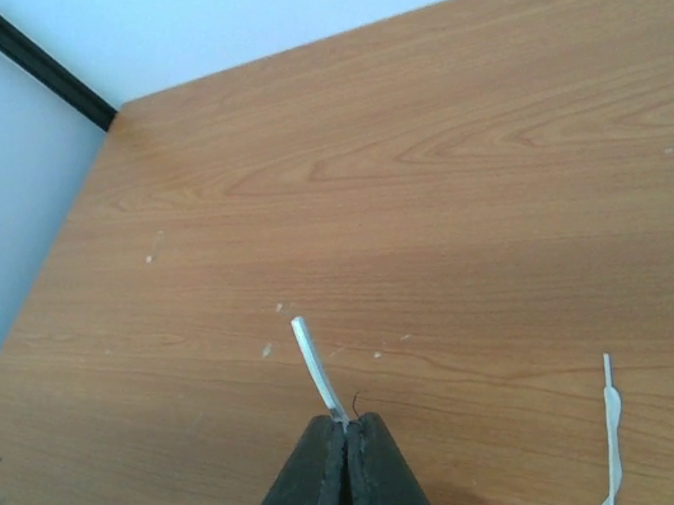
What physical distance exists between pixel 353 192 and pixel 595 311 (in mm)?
224

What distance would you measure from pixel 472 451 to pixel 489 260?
129 mm

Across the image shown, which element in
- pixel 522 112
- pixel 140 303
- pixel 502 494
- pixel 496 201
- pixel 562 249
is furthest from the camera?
pixel 140 303

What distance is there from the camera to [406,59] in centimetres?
50.1

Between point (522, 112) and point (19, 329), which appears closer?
point (522, 112)

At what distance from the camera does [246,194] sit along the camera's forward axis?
522mm

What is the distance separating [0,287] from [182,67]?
392mm

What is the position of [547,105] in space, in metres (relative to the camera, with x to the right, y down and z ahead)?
(0.165, -0.115, 0.389)

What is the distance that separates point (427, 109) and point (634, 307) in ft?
0.812

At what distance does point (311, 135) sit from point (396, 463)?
1.554 feet

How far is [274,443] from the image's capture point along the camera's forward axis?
0.363 m

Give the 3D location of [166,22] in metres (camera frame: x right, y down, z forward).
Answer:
(-0.215, -0.291, 0.631)

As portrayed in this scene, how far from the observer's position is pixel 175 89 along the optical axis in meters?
0.723

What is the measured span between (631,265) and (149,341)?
0.416 metres

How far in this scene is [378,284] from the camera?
1.268 ft

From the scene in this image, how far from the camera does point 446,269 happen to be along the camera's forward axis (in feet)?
1.193

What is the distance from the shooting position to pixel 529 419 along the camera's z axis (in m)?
0.288

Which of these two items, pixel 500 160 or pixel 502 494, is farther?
pixel 500 160

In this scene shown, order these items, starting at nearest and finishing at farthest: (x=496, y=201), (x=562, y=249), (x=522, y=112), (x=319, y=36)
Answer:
(x=562, y=249) < (x=496, y=201) < (x=522, y=112) < (x=319, y=36)

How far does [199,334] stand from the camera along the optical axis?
457mm

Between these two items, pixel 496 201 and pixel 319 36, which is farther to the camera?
pixel 319 36

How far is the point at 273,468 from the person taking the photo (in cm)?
35.4

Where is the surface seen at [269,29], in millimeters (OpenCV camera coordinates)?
(-82, -270, 607)
